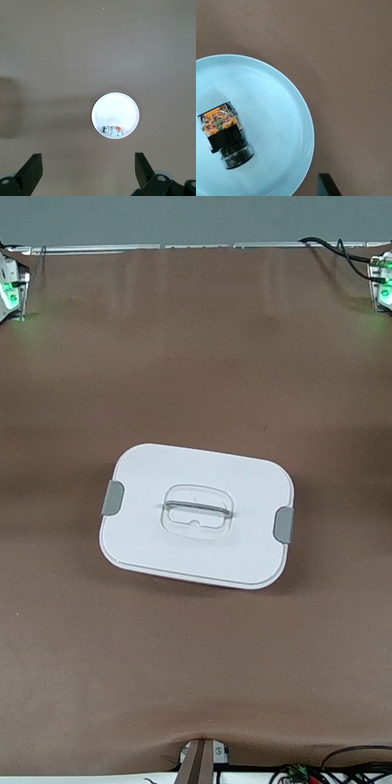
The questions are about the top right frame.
Query: What distance lies between the light-blue plate at pixel [273, 101] and the tips of the gripper? Roughly is fine.
Result: Something like 12 centimeters.
Query: Along the approach direction, how far is the orange switch at pixel [224, 134] past the fingertips? Roughly is fine.
Result: The orange switch at pixel [224, 134]: 8 centimeters.
Query: what sideways move puts the gripper in line with the orange switch at pixel [224, 134]? Roughly is fine.
Result: Estimate: 3 centimeters to the left.
